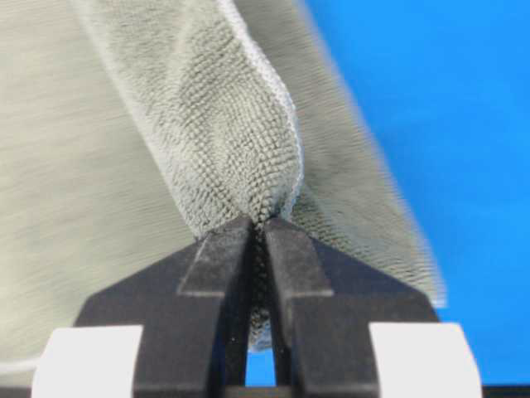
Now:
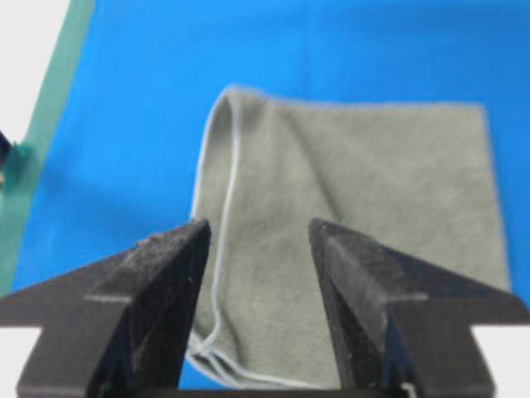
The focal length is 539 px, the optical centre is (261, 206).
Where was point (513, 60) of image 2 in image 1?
out of view
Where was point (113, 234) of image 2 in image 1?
out of view
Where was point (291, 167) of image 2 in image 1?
out of view
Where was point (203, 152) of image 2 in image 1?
out of view
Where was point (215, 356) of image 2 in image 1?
out of view
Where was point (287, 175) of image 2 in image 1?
out of view
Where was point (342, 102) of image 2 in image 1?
out of view
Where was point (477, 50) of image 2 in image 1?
out of view
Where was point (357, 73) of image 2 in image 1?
out of view
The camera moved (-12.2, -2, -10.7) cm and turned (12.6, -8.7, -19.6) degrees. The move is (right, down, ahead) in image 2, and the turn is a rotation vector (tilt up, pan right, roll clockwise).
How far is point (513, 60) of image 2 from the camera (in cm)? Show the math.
Match in image 1: out of view, so can't triangulate
Depth by eye ≈ 49.1 cm
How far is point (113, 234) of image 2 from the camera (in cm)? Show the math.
Match in image 1: out of view, so can't triangulate
Depth by eye ≈ 41.8 cm
